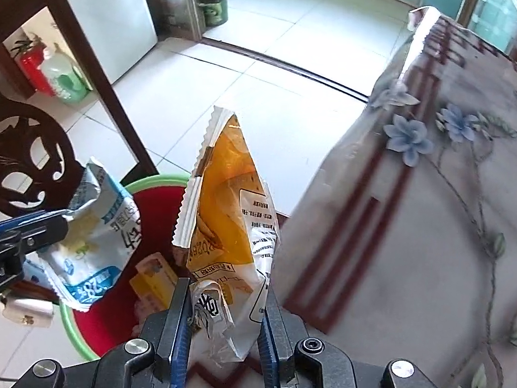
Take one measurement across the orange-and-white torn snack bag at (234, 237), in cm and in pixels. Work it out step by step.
True size ≈ 3.4 cm
Edges: (176, 226), (276, 245)
Size in the image = sqrt((276 - 176)^2 + (245 - 226)^2) = 102 px
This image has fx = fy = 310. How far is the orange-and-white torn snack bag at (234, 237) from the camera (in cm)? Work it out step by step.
Depth = focal length * true size / size in the image = 310 * 3.4 / 102 = 10.3 cm
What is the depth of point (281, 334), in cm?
8.4
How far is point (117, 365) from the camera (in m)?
0.069
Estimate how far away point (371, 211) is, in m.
0.242
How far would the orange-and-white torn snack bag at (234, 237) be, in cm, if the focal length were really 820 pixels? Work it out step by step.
Depth = focal length * true size / size in the image = 820 * 3.4 / 102 = 27.3 cm
